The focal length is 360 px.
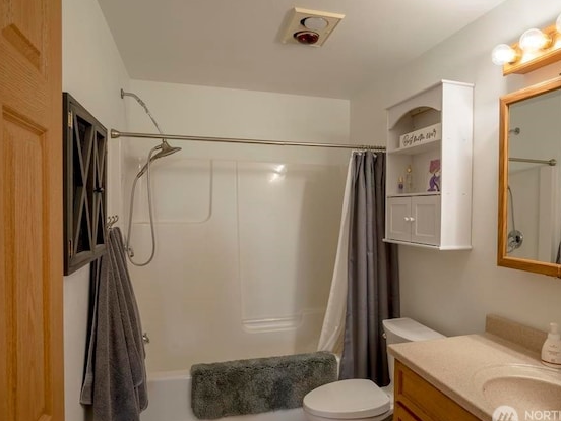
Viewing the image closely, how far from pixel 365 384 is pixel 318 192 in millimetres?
1616

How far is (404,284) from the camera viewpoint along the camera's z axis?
2355mm

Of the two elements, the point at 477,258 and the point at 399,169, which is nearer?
the point at 477,258

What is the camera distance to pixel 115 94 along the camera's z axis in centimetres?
221

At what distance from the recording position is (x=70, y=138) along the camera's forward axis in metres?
1.26

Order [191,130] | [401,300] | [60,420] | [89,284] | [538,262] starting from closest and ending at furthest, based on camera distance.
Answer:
1. [60,420]
2. [538,262]
3. [89,284]
4. [401,300]
5. [191,130]

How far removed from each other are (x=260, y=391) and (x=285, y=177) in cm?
164

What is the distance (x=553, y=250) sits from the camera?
1323 mm

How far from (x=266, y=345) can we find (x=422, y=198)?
1834 mm

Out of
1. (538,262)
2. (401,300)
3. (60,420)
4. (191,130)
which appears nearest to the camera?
(60,420)

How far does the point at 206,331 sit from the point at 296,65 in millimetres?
2102

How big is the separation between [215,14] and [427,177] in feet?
4.77

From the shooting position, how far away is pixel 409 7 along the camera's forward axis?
66.0 inches

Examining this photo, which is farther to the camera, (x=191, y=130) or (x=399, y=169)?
(x=191, y=130)

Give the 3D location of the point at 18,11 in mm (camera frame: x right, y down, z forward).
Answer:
(-457, -347, 655)

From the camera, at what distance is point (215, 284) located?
2913mm

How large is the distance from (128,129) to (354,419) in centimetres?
241

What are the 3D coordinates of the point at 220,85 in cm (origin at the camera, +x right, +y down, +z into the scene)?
(-47, -98, 287)

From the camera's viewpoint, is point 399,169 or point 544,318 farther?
point 399,169

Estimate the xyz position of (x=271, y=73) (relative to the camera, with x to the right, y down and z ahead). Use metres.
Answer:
(-0.06, -0.96, 2.55)

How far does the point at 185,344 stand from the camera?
2848mm

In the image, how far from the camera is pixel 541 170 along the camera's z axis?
1400 millimetres

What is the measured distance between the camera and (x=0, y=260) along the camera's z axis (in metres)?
0.58
